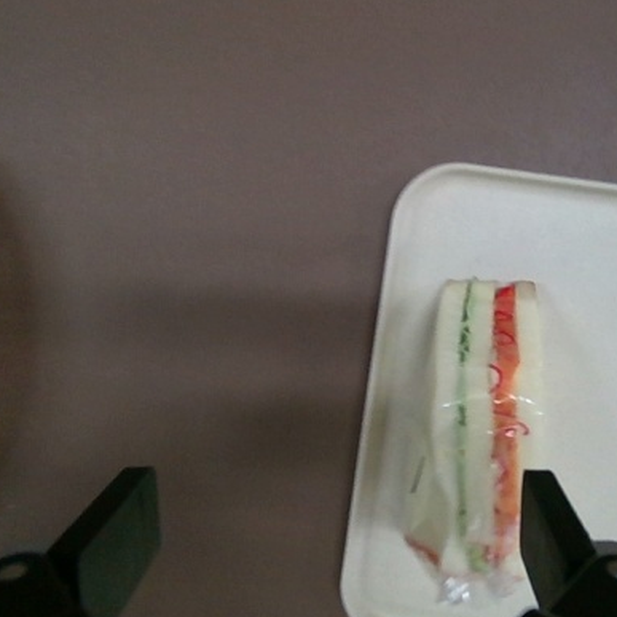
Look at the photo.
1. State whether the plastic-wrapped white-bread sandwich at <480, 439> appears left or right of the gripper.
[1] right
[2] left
1
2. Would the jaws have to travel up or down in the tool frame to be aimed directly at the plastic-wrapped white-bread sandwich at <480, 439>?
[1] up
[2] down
2
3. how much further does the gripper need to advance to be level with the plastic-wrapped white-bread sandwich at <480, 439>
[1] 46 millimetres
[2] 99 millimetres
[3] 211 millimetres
2
